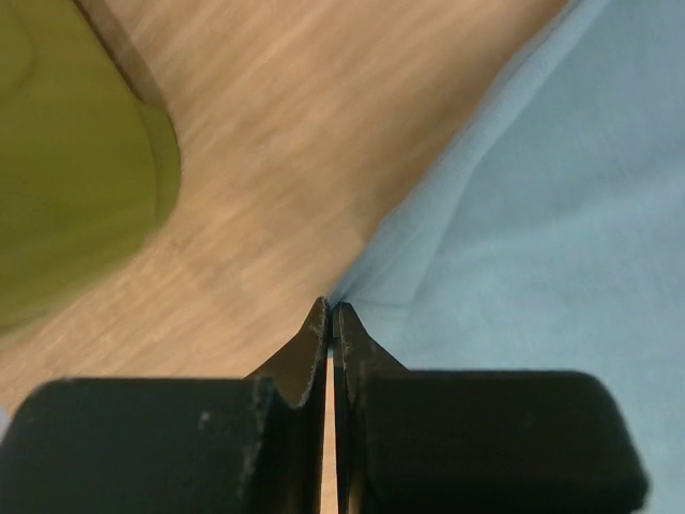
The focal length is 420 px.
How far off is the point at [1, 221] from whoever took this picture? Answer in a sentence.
From the lens, the point at [1, 221] is about 12.5 cm away.

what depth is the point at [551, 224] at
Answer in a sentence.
The distance between the lens and the point at [551, 224] is 18.4 cm.

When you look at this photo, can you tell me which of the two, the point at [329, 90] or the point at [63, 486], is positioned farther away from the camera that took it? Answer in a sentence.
Seen from the camera, of the point at [329, 90] and the point at [63, 486] the further one is the point at [329, 90].

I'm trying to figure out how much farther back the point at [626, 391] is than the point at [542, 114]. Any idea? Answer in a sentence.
The range offset of the point at [626, 391] beyond the point at [542, 114] is 3.3 cm.

